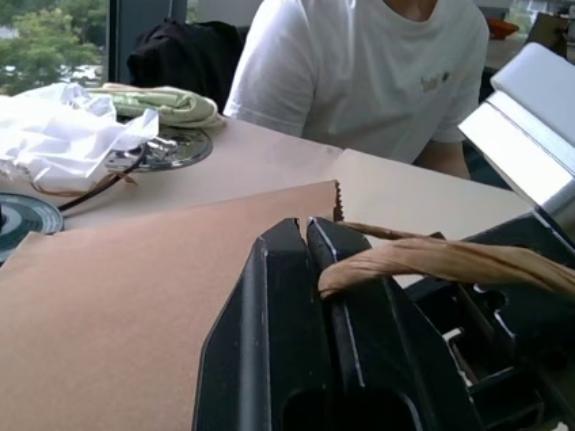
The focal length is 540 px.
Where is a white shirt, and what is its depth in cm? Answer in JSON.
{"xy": [341, 72], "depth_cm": 83.0}
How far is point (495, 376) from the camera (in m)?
0.134
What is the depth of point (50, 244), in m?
0.247
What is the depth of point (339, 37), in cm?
81.1
